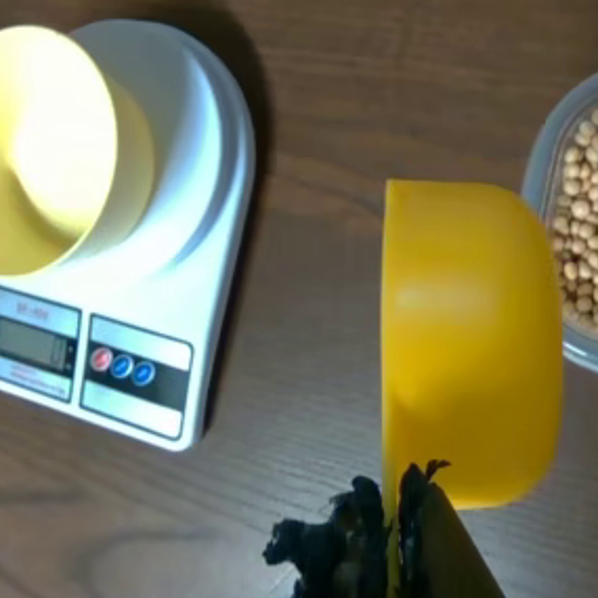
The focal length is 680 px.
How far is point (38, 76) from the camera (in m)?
0.337
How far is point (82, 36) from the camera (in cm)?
36.4
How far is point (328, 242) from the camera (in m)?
0.358
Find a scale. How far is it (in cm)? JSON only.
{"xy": [99, 328], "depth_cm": 37.3}
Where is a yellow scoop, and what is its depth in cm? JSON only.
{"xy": [473, 330], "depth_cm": 10.8}
